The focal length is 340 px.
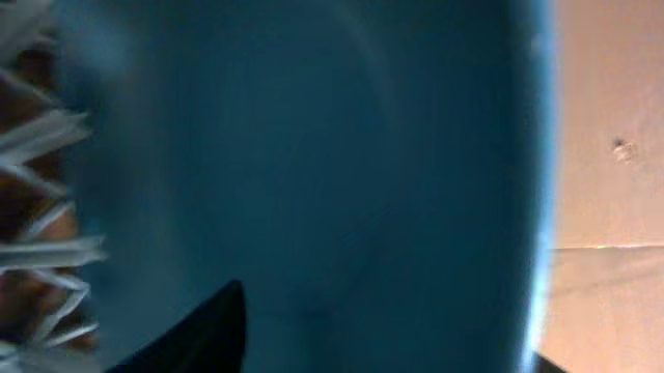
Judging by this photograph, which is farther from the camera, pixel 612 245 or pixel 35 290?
pixel 612 245

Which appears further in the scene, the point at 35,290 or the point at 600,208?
the point at 600,208

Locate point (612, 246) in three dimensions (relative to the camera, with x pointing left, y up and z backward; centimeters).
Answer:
(-32.5, -7.0, -38.1)

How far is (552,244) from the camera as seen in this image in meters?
0.40

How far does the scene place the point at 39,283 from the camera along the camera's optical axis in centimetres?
19.1

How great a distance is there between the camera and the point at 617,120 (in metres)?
0.37

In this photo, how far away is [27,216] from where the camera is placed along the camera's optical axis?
0.19m

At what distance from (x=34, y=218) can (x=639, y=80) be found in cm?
54.3

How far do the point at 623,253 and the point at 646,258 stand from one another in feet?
0.07

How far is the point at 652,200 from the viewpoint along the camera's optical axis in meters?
0.36

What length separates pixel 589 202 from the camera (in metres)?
0.39

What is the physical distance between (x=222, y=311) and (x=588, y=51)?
1.515ft

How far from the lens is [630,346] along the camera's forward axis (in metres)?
0.39

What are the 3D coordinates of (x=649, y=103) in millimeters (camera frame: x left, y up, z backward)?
(-343, 88, -356)

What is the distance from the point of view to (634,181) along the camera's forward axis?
367mm

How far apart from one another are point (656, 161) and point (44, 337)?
1.799 ft

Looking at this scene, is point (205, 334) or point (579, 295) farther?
point (579, 295)

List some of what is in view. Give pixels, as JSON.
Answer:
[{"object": "dark-blue plate", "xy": [310, 155]}]
